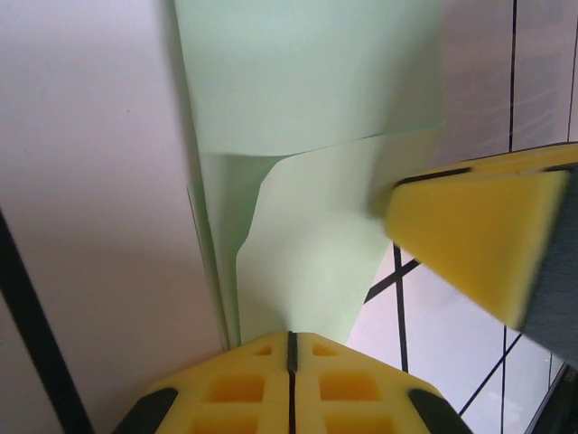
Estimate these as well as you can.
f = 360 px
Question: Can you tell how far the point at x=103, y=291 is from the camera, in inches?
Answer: Roughly 2.5in.

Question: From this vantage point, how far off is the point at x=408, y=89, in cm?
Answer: Its depth is about 11.5cm.

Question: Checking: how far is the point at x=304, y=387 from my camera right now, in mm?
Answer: 64mm from the camera.

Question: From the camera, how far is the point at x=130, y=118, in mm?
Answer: It's 64mm away.

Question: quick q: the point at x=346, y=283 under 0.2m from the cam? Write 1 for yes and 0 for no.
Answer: 1

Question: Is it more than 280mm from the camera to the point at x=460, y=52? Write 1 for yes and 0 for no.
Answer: 0

